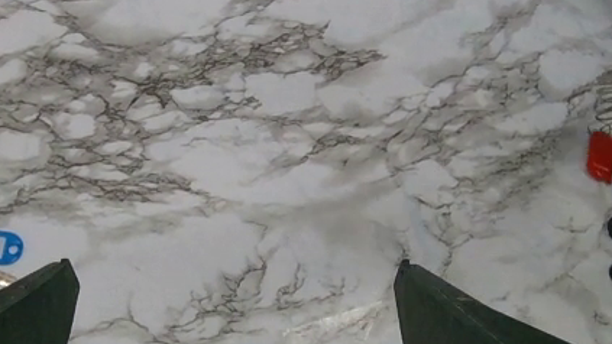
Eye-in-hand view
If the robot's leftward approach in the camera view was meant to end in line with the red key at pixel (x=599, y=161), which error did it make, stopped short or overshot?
overshot
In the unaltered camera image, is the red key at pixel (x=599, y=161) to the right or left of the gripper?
right
